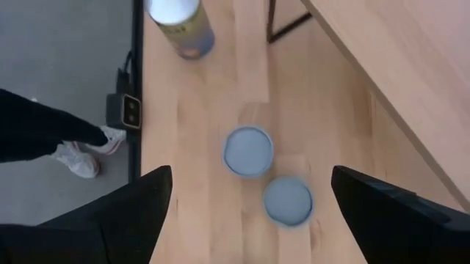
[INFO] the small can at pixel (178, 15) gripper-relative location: left by 7.5 cm / up by 8.7 cm / forward by 21.0 cm
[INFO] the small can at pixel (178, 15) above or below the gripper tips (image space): above
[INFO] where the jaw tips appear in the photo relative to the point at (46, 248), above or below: above
